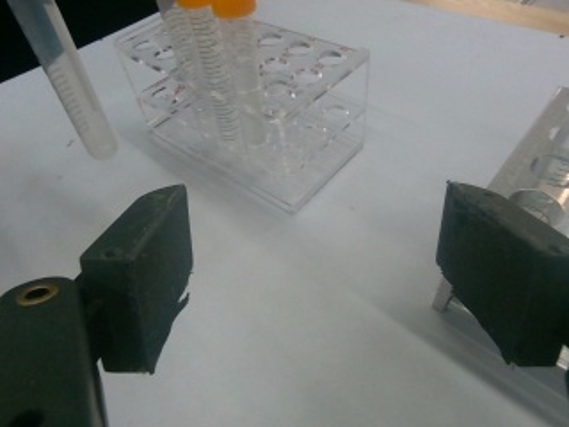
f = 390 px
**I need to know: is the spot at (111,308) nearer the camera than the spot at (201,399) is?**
Yes.

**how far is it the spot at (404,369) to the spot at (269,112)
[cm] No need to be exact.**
14

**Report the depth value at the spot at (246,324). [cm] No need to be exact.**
20

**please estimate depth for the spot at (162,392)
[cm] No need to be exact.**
18

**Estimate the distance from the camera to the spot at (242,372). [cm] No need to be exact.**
18

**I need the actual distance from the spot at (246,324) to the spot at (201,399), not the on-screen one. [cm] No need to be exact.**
4

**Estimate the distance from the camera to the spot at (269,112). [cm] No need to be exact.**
20

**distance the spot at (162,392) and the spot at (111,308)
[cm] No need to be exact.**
13

